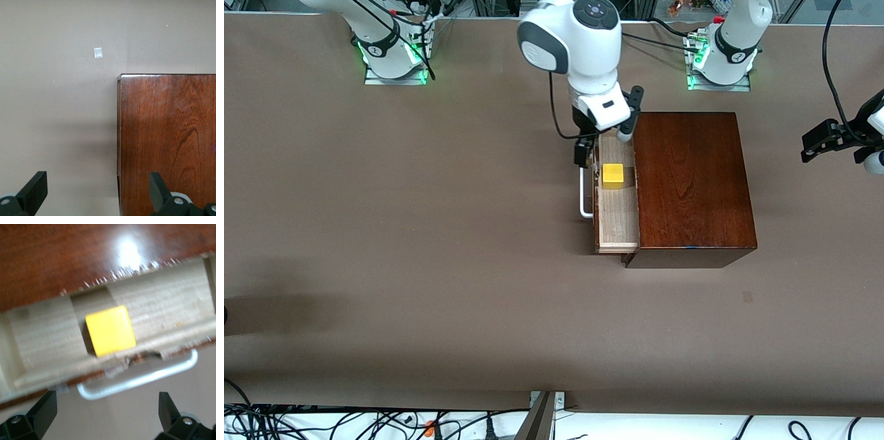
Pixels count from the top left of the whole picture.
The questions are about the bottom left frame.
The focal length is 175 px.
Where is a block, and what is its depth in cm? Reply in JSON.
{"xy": [109, 330], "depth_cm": 20.7}
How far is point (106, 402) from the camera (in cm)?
37.8
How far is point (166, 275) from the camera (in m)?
0.26
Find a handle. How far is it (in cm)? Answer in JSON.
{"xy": [142, 374], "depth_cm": 24.0}
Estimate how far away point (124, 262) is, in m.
0.16
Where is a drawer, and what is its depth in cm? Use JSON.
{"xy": [43, 336], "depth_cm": 24.1}
